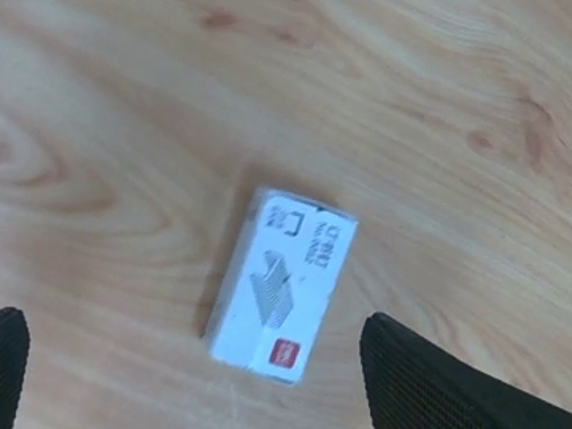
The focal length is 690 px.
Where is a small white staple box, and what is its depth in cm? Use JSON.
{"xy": [297, 234], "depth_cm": 20.8}
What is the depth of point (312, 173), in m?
0.223
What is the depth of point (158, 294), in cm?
22.2
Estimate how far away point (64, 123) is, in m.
0.210
